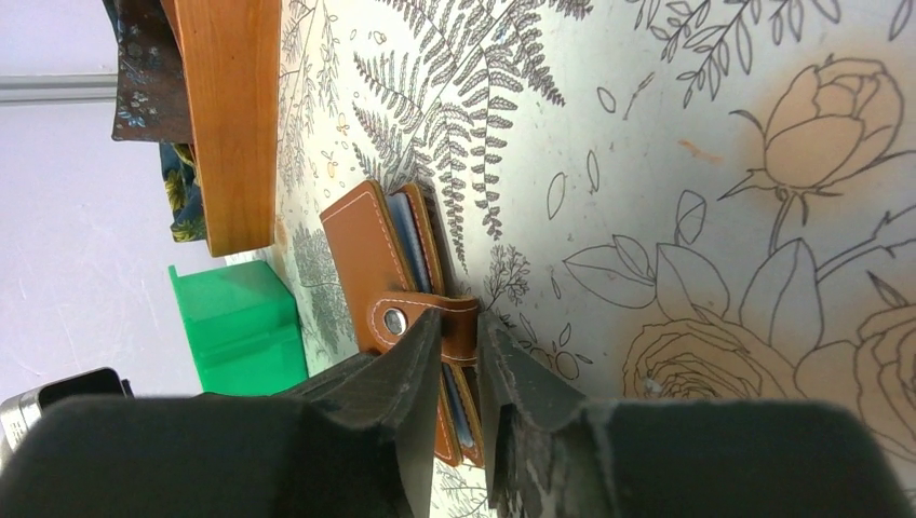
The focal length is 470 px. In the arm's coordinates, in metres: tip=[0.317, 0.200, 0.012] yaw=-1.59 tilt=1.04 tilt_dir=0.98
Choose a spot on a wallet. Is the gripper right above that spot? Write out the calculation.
Wallet: pixel (376, 223)
Where the gripper would land: (461, 321)
Offset right in the image ≈ -0.044 m
Offset up in the image ≈ 0.023 m
Image right, in the arm's axes = (cos(yaw), sin(yaw)) = (cos(-1.59), sin(-1.59)) = (-0.019, -1.000)
Image up, in the arm's axes = (-sin(yaw), cos(yaw)) = (1.000, -0.019)
Move = offset right × image right + offset up × image up = -0.044 × (-0.019, -1.000) + 0.023 × (1.000, -0.019) = (0.024, 0.044) m
New position = tip + move = (0.317, 0.200) + (0.024, 0.044) = (0.341, 0.244) m
Distance to move = √(0.024² + 0.044²) = 0.050 m
Lined up (within 0.02 m)? 0.050 ≥ 0.02, so no
